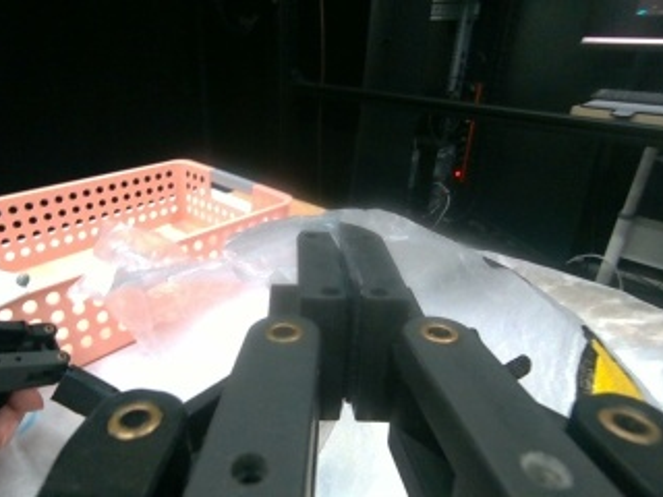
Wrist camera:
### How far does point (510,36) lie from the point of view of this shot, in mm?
1808 mm

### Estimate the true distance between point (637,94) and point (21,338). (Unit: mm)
1442 mm

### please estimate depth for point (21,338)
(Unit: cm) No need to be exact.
23 cm

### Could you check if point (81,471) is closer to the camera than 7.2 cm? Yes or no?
yes

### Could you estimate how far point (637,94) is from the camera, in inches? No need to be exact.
48 in

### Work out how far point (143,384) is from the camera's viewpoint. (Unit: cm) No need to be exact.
32 cm

